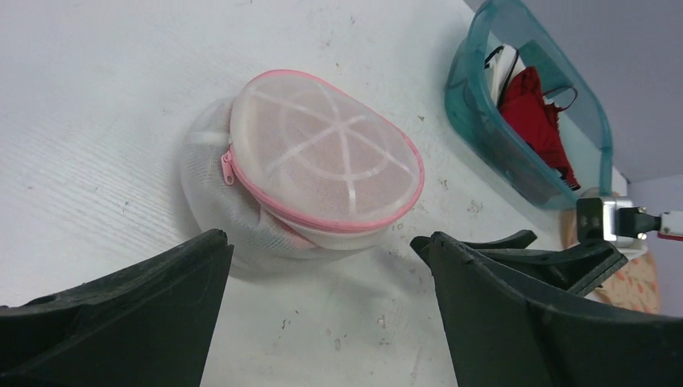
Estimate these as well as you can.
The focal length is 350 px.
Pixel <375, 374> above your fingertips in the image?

No.

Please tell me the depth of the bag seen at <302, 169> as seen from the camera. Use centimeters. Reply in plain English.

Its depth is about 24.5 centimeters.

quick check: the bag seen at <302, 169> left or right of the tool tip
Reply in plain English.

Left, as far as I can tell.

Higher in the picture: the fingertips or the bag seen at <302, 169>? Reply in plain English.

In the picture, the bag seen at <302, 169> appears higher than the fingertips.

